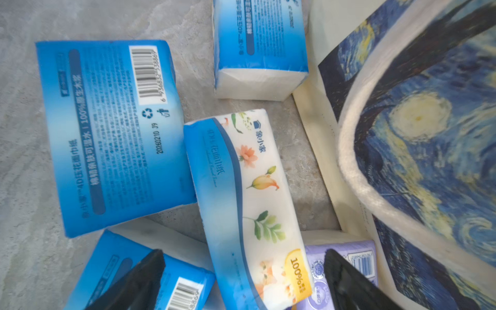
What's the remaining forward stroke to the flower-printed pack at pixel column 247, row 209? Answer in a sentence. The gripper's remaining advance to be level with the flower-printed pack at pixel column 247, row 209 is 3.0 centimeters.
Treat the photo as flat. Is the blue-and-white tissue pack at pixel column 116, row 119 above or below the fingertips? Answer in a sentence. In the photo, the blue-and-white tissue pack at pixel column 116, row 119 is above the fingertips.
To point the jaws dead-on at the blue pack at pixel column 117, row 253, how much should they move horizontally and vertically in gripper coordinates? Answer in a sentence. In the gripper's own frame, pointing the fingers straight at the blue pack at pixel column 117, row 253 calls for a shift of 8.8 centimeters left and 2.1 centimeters down.
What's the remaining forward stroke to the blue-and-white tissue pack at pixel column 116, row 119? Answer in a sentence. The gripper's remaining advance to be level with the blue-and-white tissue pack at pixel column 116, row 119 is 6.0 centimeters.
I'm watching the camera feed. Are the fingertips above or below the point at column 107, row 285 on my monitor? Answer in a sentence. In the picture, the fingertips are above the point at column 107, row 285.
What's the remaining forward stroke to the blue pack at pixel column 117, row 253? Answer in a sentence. The gripper's remaining advance to be level with the blue pack at pixel column 117, row 253 is 1.7 centimeters.
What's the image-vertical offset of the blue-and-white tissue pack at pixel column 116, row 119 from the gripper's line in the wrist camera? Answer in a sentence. Viewed through the wrist-mounted camera, the blue-and-white tissue pack at pixel column 116, row 119 is displaced vertically from the gripper's boresight by 5.5 centimeters up.
